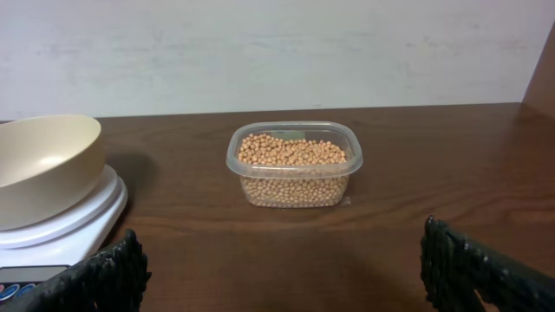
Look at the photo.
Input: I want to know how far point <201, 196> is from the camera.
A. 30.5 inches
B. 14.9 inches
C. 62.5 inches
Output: B. 14.9 inches
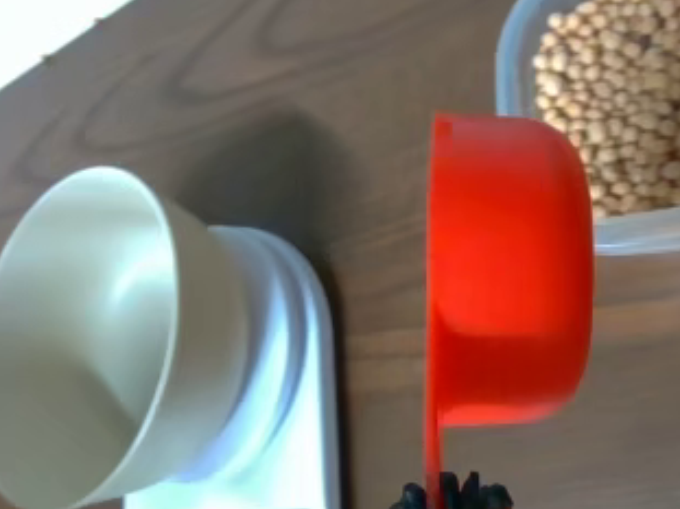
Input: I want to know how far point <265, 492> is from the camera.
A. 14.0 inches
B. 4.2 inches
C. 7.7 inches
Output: A. 14.0 inches
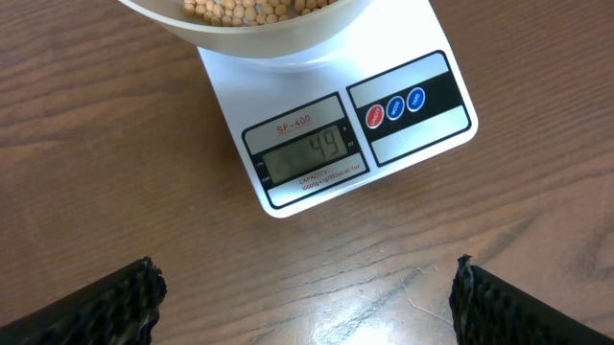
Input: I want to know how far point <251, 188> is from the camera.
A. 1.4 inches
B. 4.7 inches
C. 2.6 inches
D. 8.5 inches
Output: D. 8.5 inches
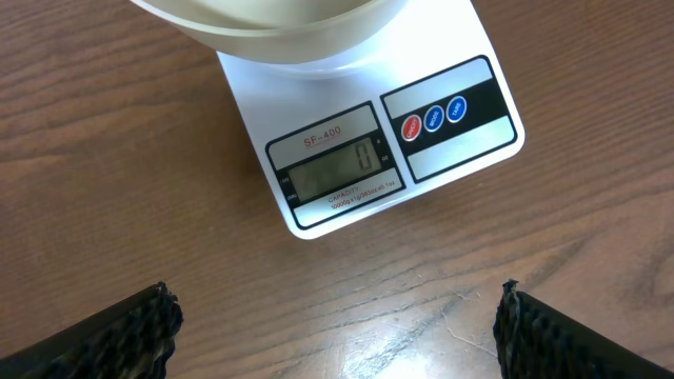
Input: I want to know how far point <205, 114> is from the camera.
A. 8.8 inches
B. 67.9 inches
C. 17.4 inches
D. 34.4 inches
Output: A. 8.8 inches
